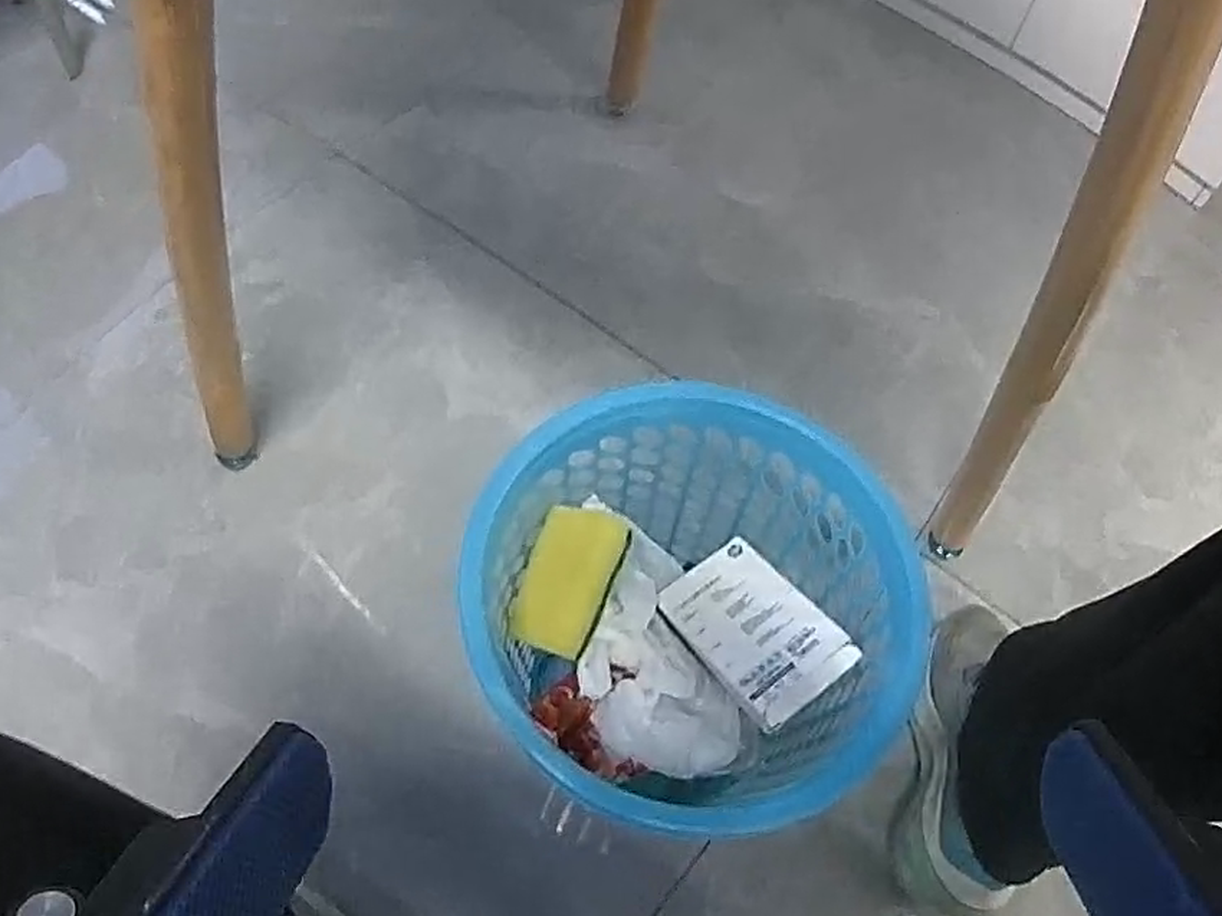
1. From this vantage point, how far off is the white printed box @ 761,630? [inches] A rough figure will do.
About 19 inches
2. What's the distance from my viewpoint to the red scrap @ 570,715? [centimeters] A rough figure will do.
About 51 centimeters
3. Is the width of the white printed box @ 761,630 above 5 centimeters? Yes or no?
Yes
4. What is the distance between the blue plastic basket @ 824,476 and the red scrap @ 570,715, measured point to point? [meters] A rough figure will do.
About 0.20 meters
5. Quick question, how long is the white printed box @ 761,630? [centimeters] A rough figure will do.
About 11 centimeters
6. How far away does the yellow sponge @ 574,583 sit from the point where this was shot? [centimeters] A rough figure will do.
About 48 centimeters
